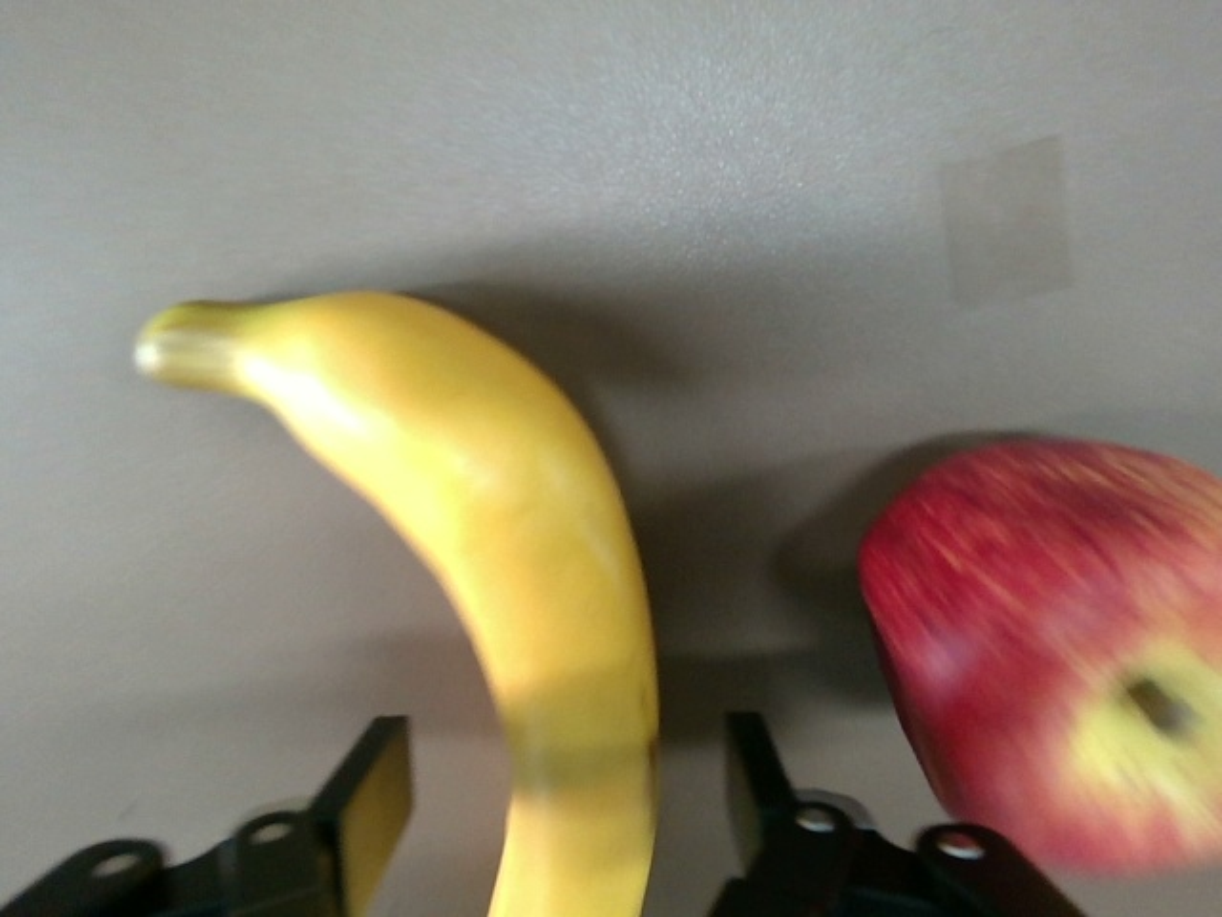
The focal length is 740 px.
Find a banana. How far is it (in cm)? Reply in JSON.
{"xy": [443, 428], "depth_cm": 12.9}
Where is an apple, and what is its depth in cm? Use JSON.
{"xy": [1041, 574], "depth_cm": 11.0}
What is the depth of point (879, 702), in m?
0.175
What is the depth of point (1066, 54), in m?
0.134
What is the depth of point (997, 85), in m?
0.136
